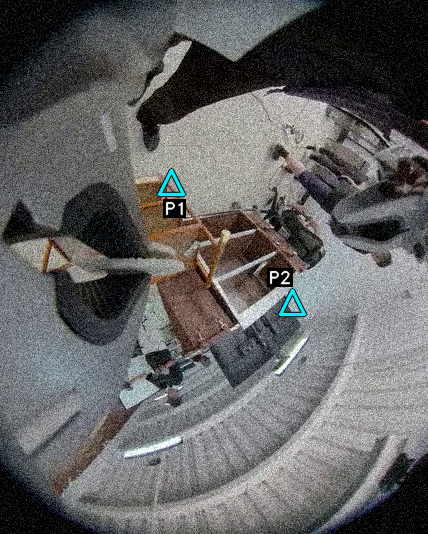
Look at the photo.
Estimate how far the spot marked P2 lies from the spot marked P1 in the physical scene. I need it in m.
The vector from the spot marked P1 to the spot marked P2 has a length of 3.95 m.
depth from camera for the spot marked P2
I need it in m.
The spot marked P2 has a depth from the camera of 3.25 m.
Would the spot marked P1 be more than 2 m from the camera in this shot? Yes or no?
no
